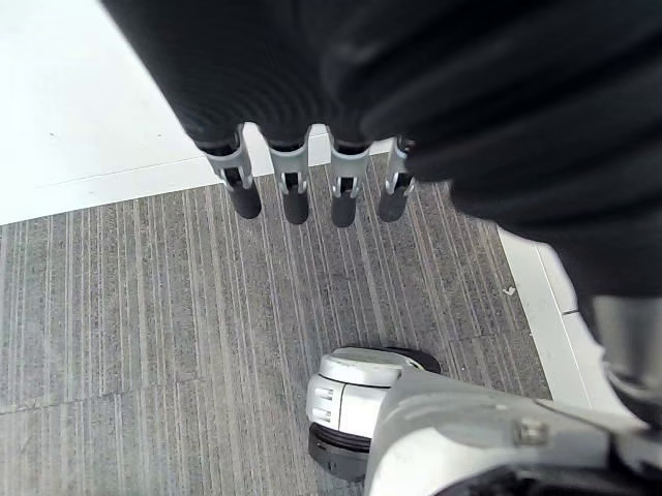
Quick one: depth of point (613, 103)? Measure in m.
Looks like 0.061 m.
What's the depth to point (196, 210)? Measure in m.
It's 0.610 m away.
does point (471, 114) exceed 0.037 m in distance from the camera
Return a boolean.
true
